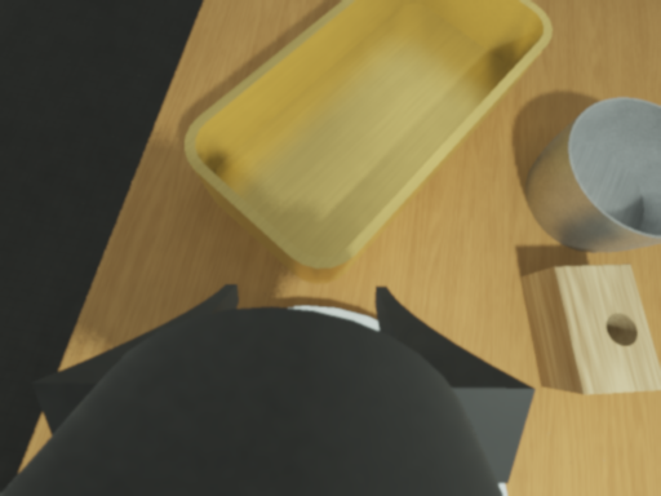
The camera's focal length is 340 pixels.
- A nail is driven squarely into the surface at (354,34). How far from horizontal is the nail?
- 0 degrees
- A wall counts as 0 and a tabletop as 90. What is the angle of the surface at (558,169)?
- 1 degree
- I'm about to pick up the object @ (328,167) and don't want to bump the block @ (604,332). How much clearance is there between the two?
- 94 mm
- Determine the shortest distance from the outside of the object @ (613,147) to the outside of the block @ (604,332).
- 12 mm
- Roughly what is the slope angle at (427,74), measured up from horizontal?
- 0 degrees
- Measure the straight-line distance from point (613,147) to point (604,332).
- 153 mm
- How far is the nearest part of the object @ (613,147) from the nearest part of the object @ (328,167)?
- 46 mm
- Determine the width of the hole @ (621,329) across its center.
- 19 mm
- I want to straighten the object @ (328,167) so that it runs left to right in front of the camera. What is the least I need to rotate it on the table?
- 48 degrees
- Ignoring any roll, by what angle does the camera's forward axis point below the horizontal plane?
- 74 degrees
